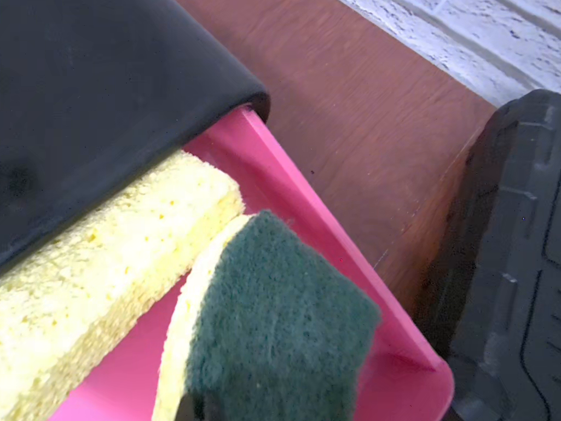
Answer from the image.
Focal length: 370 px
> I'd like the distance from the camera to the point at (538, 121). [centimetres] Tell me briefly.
Maybe 33.9 cm.
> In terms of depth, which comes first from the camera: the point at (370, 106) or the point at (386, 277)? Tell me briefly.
Closer: the point at (386, 277)
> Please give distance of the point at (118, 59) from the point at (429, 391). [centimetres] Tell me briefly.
Just about 19.0 cm.
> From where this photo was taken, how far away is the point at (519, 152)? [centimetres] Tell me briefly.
It's 32.2 cm away.
